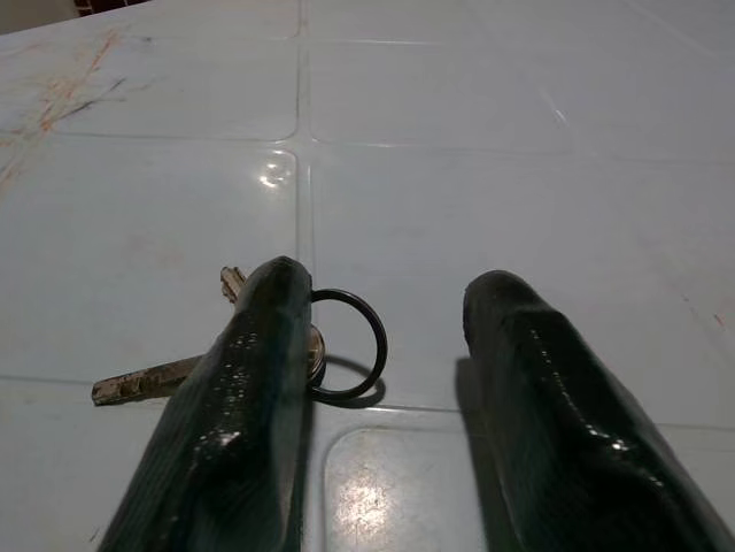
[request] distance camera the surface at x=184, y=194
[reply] ~16 cm
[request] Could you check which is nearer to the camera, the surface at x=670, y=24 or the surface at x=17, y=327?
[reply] the surface at x=17, y=327
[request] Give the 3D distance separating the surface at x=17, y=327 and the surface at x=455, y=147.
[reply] ~15 cm
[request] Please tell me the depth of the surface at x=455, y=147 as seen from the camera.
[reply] ~18 cm
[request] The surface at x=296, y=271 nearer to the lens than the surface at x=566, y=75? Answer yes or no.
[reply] yes
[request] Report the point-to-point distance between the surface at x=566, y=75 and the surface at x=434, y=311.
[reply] ~17 cm
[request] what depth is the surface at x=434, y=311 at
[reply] ~13 cm
